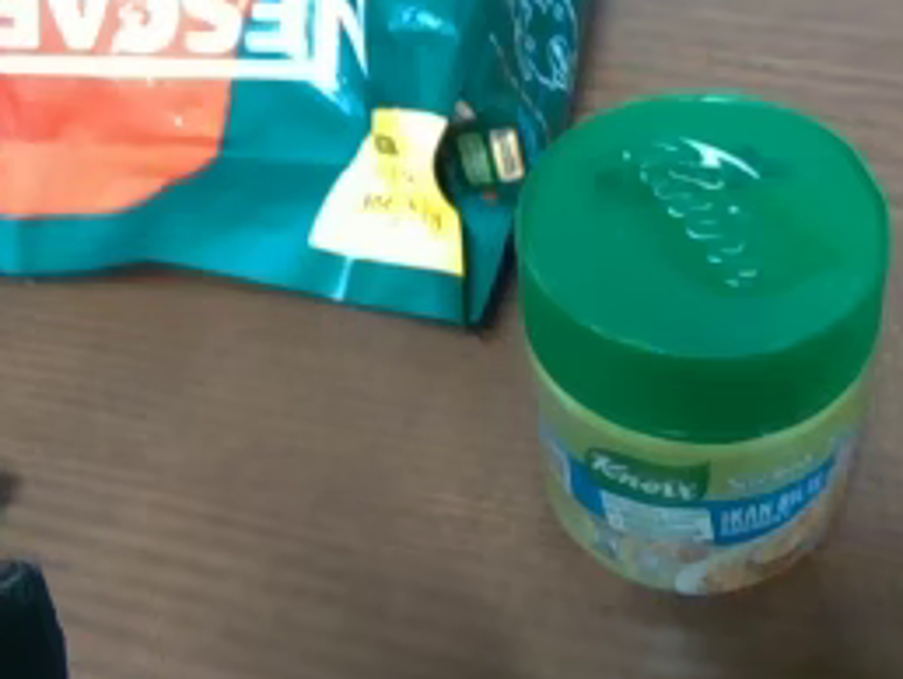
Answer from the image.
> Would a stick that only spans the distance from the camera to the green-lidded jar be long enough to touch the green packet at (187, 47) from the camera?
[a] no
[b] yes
a
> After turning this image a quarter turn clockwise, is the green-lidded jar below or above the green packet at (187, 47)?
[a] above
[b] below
b
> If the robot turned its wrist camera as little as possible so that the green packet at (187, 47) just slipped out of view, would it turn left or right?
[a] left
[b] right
b
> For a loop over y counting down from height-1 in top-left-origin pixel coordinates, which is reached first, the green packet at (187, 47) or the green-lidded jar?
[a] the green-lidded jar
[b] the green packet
a
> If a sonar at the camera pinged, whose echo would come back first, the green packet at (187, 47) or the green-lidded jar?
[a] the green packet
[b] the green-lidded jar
b
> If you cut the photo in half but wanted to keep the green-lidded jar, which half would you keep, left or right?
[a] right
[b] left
a
